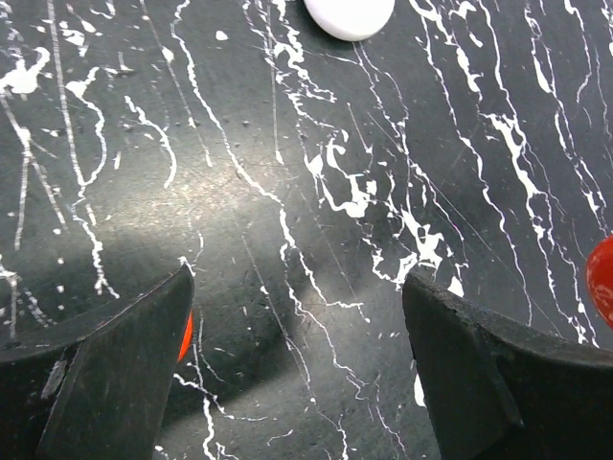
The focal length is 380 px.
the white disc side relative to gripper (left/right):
right
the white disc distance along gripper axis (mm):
119
